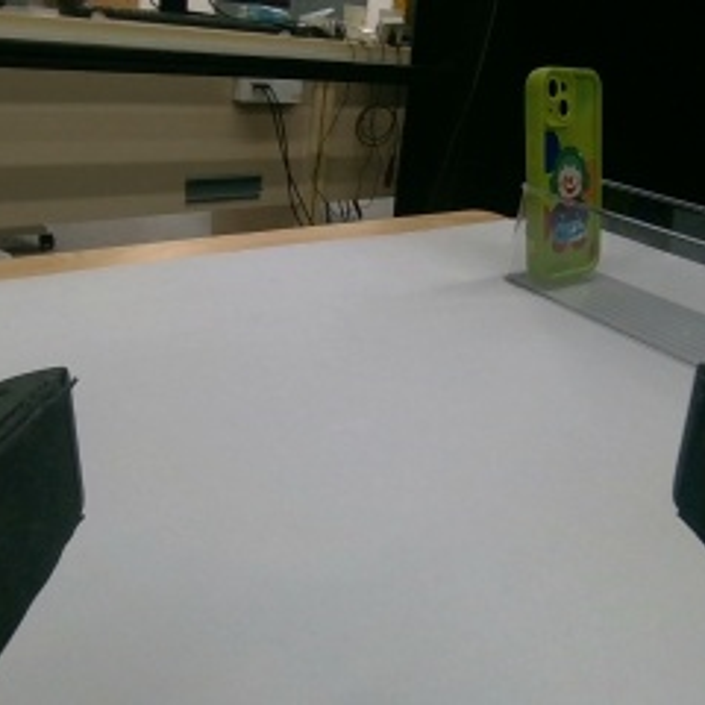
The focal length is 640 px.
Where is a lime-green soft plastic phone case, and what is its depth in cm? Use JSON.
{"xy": [562, 86], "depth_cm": 44.8}
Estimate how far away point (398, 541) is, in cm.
23.1
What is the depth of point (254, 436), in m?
0.280
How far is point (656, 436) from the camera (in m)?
0.311
